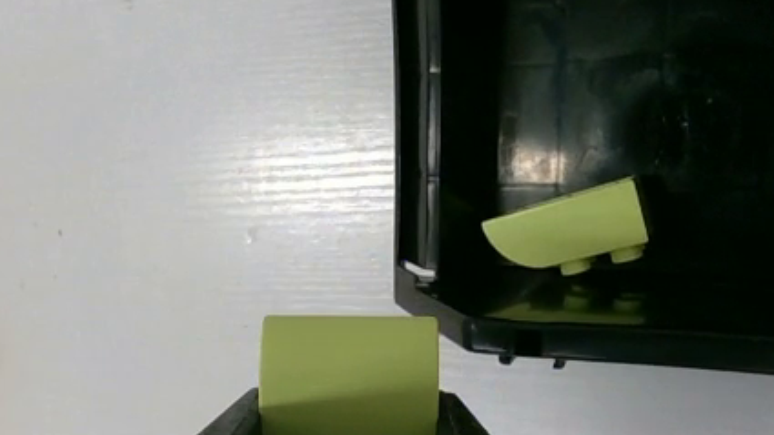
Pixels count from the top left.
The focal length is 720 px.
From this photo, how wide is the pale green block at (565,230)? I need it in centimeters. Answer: About 2 centimeters.
